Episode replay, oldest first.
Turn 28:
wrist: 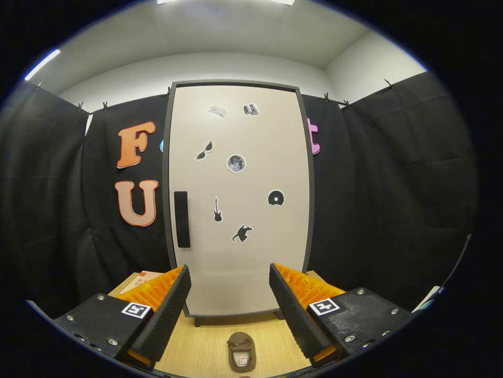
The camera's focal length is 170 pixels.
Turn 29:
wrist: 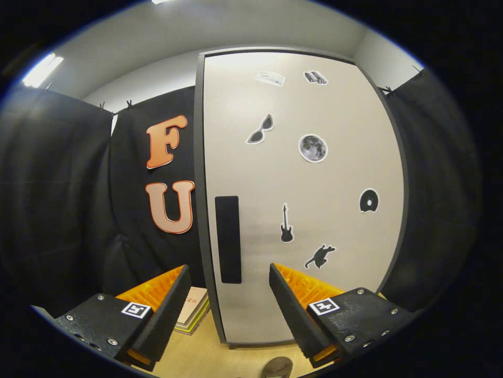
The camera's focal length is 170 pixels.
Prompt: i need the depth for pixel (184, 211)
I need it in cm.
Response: Close to 74.7 centimeters.

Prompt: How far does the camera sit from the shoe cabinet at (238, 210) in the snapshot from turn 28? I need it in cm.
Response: Somewhere near 36.2 centimeters.

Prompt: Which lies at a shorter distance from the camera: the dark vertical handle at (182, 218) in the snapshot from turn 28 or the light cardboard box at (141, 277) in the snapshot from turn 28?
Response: The dark vertical handle.

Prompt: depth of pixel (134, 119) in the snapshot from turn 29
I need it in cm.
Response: I'd estimate 78.9 centimeters.

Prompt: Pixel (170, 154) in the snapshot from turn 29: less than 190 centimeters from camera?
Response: Yes

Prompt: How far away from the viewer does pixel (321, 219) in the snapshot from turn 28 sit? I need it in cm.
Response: The depth is 106.4 centimeters.

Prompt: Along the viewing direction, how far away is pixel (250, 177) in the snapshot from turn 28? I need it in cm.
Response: I'd say 36.7 centimeters.

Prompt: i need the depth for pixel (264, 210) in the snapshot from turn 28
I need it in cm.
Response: Depth: 37.2 centimeters.

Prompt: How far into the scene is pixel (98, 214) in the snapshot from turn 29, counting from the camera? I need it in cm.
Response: Pixel (98, 214) in the snapshot from turn 29 sits about 67.3 centimeters away.

